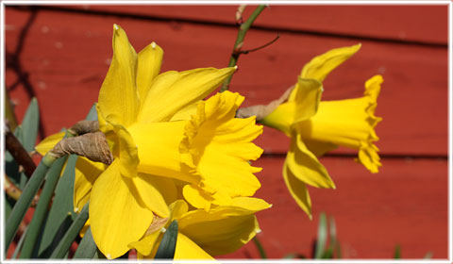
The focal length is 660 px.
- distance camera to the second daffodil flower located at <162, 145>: 27 cm
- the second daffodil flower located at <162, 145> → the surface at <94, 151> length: 3 cm
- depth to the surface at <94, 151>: 24 cm
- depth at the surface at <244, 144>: 28 cm
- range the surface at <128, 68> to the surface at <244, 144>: 6 cm
